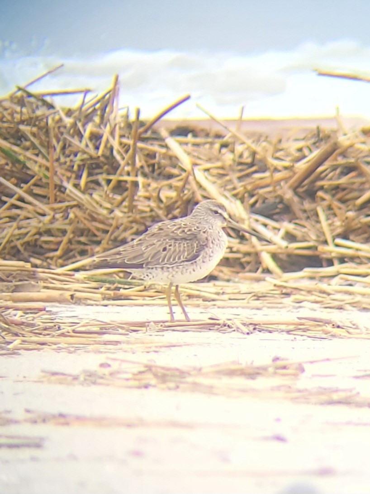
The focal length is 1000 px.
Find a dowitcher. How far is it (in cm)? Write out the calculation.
Location: (177, 250)
Edges: (97, 266), (240, 225)
Apparent size = sqrt((240 - 97)^2 + (266 - 225)^2) = 149 px
Real size ≈ 18.5 cm
Depth = focal length * real size / apparent size = 1000 * 18.5 / 149 = 124.2 cm
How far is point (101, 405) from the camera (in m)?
0.913
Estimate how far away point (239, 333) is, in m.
1.139
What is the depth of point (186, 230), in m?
1.254
